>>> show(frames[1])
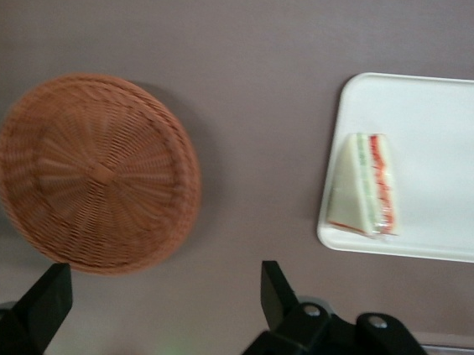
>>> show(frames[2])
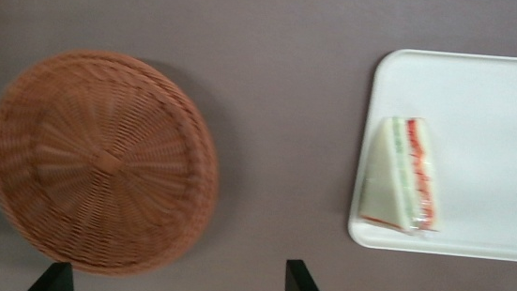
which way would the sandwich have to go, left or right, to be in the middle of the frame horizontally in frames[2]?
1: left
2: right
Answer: 1
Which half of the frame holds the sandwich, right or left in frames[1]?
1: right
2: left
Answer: 1
